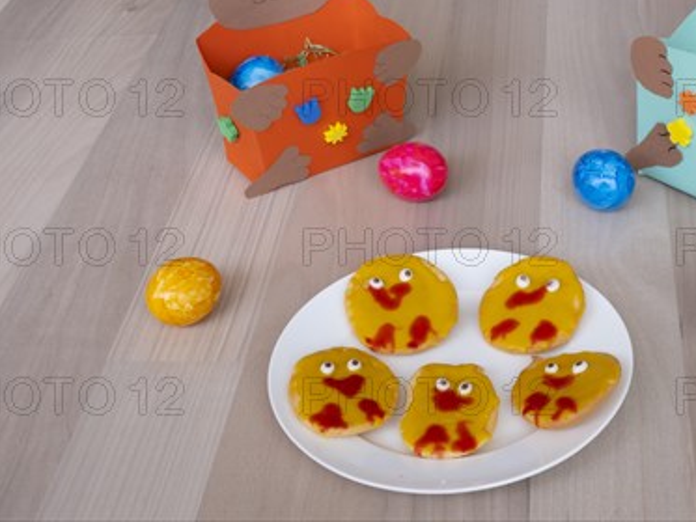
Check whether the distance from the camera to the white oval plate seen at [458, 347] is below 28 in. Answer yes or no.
No.
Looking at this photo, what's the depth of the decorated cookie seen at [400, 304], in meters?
1.350 m.
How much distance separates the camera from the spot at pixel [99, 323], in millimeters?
1397 mm.
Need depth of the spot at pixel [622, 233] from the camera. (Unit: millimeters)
1456 mm.
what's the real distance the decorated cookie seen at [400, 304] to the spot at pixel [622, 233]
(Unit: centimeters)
20.1 cm.
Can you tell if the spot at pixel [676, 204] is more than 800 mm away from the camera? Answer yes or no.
Yes.
